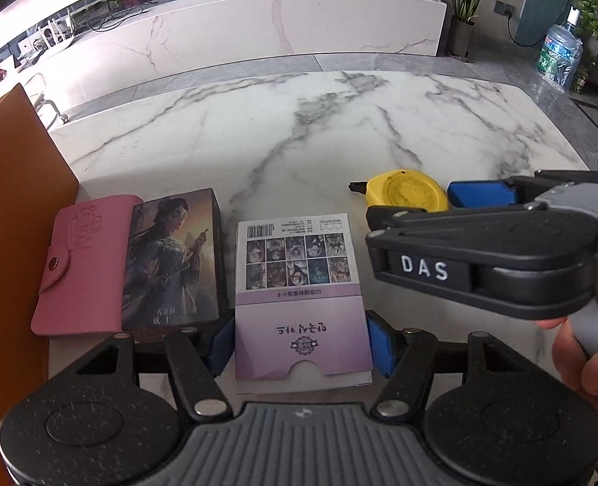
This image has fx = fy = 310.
Q: Please give distance of the spot at pixel (59, 262) from the spot at pixel (43, 187).
1: 113 mm 2: 69 mm
A: 2
Q: how far behind the spot at pixel (93, 329), depth-wise, is the spot at pixel (166, 131)?
1: 66 mm 2: 19 mm 3: 35 mm 4: 123 mm
A: 4
Q: Is it the spot at pixel (348, 167) or the spot at pixel (441, 11) that's closer to the camera?
1: the spot at pixel (348, 167) 2: the spot at pixel (441, 11)
A: 1
Q: Could you estimate how far the spot at pixel (102, 83) is from the camera?
1: 2199 mm 2: 1069 mm 3: 253 mm 4: 520 mm
A: 2
Q: What's the camera depth reading for the spot at pixel (43, 187)?
1: 259 mm 2: 121 mm 3: 177 mm 4: 83 mm
A: 3
